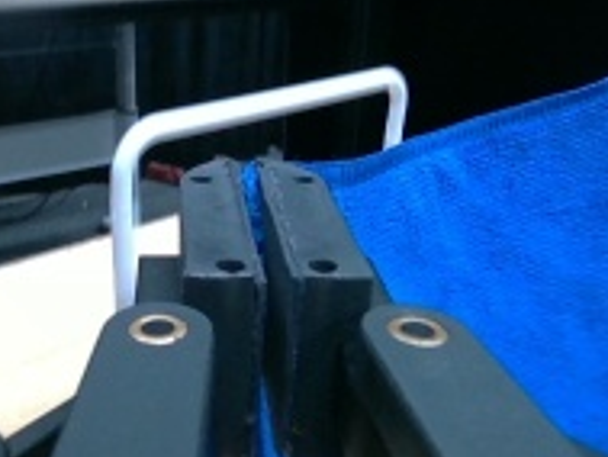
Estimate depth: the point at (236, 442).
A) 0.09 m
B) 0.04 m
A

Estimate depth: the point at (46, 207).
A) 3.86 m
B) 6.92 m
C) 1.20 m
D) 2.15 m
D

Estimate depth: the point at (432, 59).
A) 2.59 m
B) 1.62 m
B

